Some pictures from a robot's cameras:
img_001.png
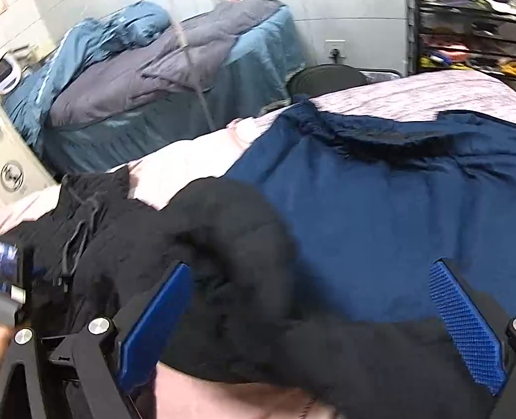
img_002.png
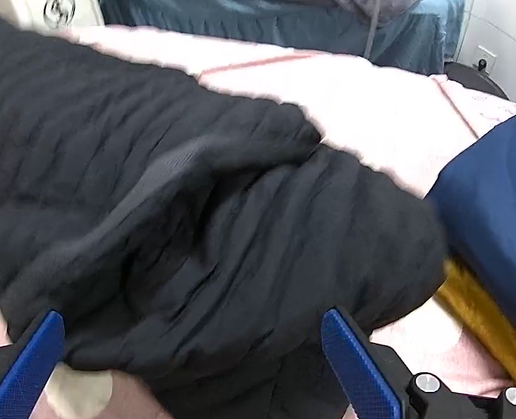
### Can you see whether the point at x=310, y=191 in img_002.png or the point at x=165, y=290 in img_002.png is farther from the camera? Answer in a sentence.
Of the point at x=310, y=191 in img_002.png and the point at x=165, y=290 in img_002.png, the one with the larger depth is the point at x=310, y=191 in img_002.png.

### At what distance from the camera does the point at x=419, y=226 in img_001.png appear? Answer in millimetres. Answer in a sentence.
The z-distance from the camera to the point at x=419, y=226 in img_001.png is 221 millimeters.

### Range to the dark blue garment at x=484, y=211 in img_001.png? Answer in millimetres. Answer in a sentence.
The camera is separated from the dark blue garment at x=484, y=211 in img_001.png by 196 millimeters.

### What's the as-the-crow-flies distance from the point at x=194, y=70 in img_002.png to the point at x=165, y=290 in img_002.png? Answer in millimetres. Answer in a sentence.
The straight-line distance between the point at x=194, y=70 in img_002.png and the point at x=165, y=290 in img_002.png is 495 millimeters.

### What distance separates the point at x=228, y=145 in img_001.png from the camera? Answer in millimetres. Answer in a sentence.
The estimated depth of the point at x=228, y=145 in img_001.png from the camera is 593 millimeters.

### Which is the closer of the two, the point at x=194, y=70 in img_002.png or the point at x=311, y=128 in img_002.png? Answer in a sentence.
Of the point at x=194, y=70 in img_002.png and the point at x=311, y=128 in img_002.png, nearest the camera position is the point at x=311, y=128 in img_002.png.

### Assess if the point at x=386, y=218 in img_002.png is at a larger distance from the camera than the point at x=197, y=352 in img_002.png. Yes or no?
Yes

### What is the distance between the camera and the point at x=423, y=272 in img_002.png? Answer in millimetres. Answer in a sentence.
The photo places the point at x=423, y=272 in img_002.png at a depth of 168 millimeters.

